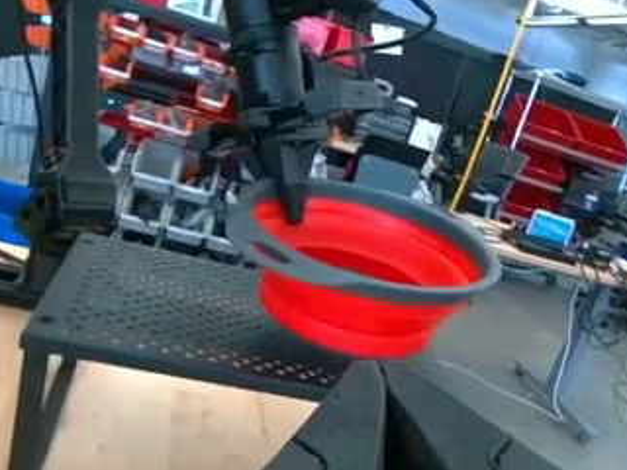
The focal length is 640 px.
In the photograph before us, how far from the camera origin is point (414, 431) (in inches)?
3.10

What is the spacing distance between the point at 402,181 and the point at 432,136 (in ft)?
9.927

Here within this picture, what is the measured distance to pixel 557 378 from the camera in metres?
3.122

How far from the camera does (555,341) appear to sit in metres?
4.385

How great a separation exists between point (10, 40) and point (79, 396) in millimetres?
4575

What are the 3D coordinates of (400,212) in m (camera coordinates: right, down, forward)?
(0.078, -0.019, 0.568)

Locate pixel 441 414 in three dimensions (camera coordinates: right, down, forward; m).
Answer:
(0.017, 0.023, 0.081)

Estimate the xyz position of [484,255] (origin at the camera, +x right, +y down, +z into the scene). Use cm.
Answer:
(13.2, 1.6, 48.7)

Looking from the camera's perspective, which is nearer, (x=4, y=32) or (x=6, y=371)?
(x=6, y=371)

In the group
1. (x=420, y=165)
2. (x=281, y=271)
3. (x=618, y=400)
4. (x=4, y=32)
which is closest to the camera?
(x=281, y=271)

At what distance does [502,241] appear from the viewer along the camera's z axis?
2690mm

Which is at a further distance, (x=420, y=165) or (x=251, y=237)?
(x=420, y=165)

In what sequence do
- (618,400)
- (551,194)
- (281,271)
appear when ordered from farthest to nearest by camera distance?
(551,194)
(618,400)
(281,271)

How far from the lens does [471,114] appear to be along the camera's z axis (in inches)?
212.82

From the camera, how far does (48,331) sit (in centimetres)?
39.5

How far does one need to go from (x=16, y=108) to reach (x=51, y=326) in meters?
2.802

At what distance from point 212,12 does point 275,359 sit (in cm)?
208.0

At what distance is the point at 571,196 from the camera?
5.234 m

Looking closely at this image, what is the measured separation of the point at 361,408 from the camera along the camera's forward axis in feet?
0.270

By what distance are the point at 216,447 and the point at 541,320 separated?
456.8cm

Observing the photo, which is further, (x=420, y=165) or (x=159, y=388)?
(x=420, y=165)

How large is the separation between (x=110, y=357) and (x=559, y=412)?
10.365ft

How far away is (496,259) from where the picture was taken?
0.476 m
